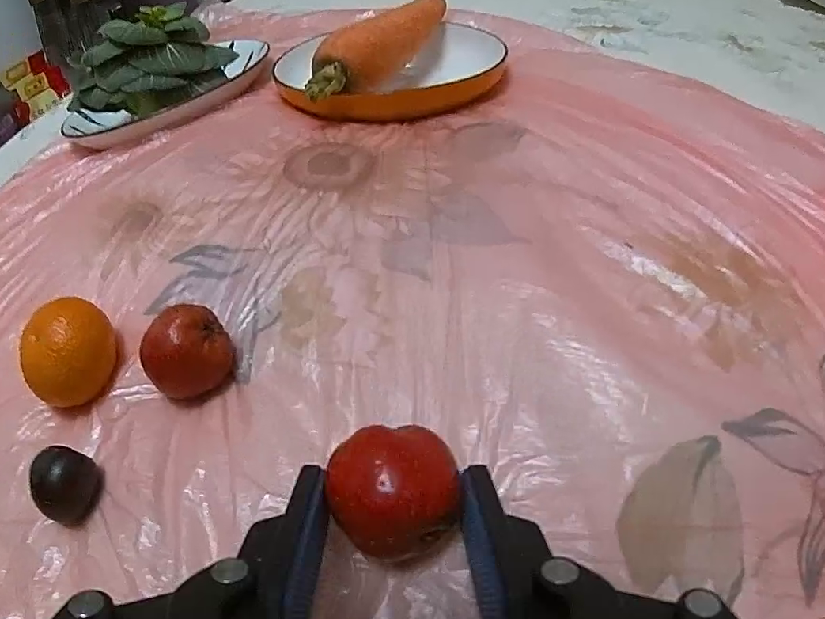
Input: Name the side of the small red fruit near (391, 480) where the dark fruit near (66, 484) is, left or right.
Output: left
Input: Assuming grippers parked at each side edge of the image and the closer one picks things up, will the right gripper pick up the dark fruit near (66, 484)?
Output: no
